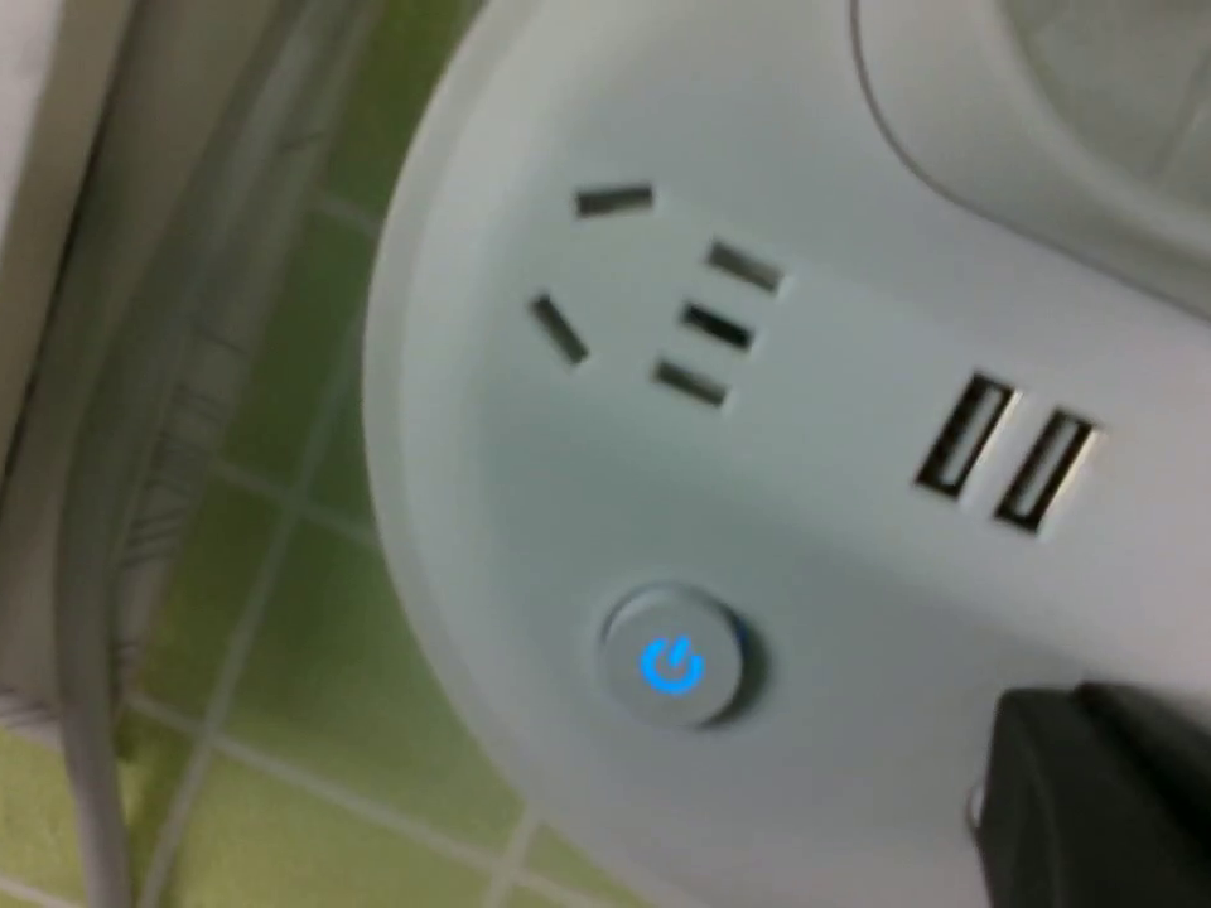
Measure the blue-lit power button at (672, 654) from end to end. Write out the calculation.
Real size ≈ 1.5 cm
Endpoints: (604, 632), (741, 677)
Size in the image = √((741 − 604)² + (677 − 632)²) = 144 px
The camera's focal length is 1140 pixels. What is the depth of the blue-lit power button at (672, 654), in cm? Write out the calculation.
Distance = focal length × real size / size in the image = 1140 × 1.5 / 144 = 11.9 cm
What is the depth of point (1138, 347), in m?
0.109
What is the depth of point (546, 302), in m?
0.113
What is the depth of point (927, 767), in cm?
12.4
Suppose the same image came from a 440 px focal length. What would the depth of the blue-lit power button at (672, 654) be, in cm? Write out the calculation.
Distance = focal length × real size / size in the image = 440 × 1.5 / 144 = 4.6 cm
